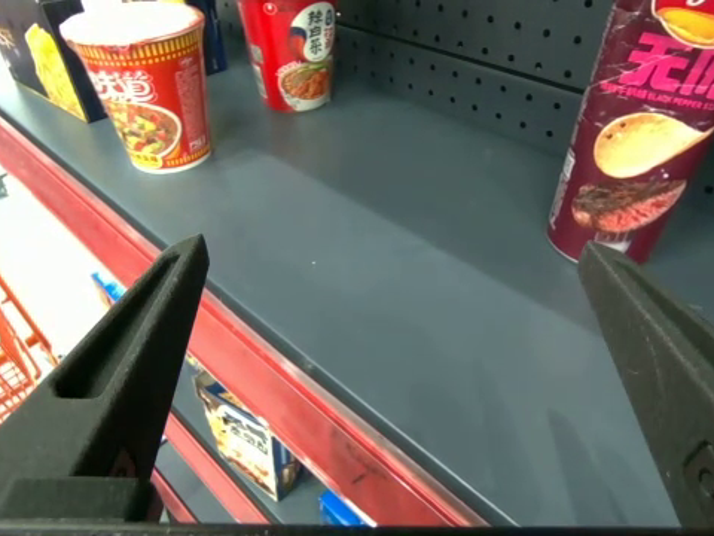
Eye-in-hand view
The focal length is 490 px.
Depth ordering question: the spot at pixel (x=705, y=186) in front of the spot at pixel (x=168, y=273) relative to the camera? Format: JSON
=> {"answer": false}
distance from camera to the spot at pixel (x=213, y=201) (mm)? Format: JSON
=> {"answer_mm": 357}
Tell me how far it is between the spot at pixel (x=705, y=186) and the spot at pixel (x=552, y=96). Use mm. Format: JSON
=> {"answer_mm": 131}
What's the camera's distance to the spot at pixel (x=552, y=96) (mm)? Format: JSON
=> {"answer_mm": 390}
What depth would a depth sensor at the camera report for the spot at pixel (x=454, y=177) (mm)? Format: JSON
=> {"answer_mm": 383}
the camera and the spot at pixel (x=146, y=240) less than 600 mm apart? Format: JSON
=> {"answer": true}
